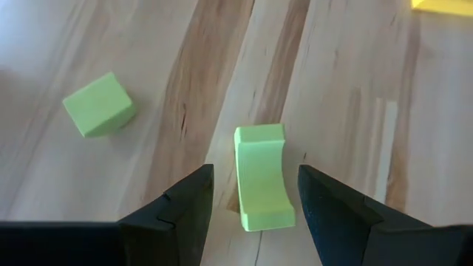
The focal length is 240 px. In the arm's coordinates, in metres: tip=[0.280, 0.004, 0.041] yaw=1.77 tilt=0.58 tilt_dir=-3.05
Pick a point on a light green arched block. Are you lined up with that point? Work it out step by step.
Light green arched block: pixel (260, 177)
Spot straight below the gripper: (250, 180)
Error right in the picture ≈ 0.006 m
Error up in the picture ≈ 0.002 m
Picture right, in the arm's axes = (cos(yaw), sin(yaw)) = (cos(1.77), sin(1.77)) = (-0.198, 0.980)
Picture up, in the arm's axes = (-sin(yaw), cos(yaw)) = (-0.980, -0.198)
Move = error right × picture right + error up × picture up = 0.006 × (-0.198, 0.980) + 0.002 × (-0.980, -0.198) = (-0.003, 0.005) m
Target = tip + move = (0.280, 0.004) + (-0.003, 0.005) = (0.277, 0.009) m
Length of the move = √((-0.003)² + 0.005²) = 0.006 m
Lined up (within 0.02 m)? 0.006 < 0.02, so yes
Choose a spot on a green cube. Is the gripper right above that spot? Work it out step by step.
Green cube: pixel (98, 105)
Spot straight below the gripper: (250, 180)
Error right in the picture ≈ -0.097 m
Error up in the picture ≈ 0.047 m
Picture right, in the arm's axes = (cos(yaw), sin(yaw)) = (cos(1.77), sin(1.77)) = (-0.198, 0.980)
Picture up, in the arm's axes = (-sin(yaw), cos(yaw)) = (-0.980, -0.198)
Move = error right × picture right + error up × picture up = -0.097 × (-0.198, 0.980) + 0.047 × (-0.980, -0.198) = (-0.027, -0.104) m
Target = tip + move = (0.280, 0.004) + (-0.027, -0.104) = (0.253, -0.100) m
Length of the move = √((-0.027)² + (-0.104)²) = 0.107 m
Lined up (within 0.02 m)? 0.107 ≥ 0.02, so no
